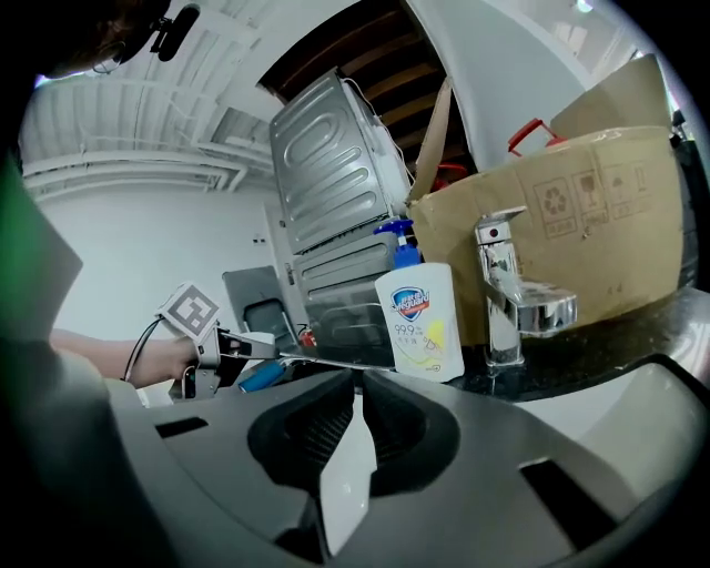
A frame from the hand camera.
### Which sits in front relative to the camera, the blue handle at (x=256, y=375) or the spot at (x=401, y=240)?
Going with the spot at (x=401, y=240).

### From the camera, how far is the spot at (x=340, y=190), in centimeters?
Estimated at 57.1 centimeters.

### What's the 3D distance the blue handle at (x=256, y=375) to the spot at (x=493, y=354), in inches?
Approximately 14.2 inches.

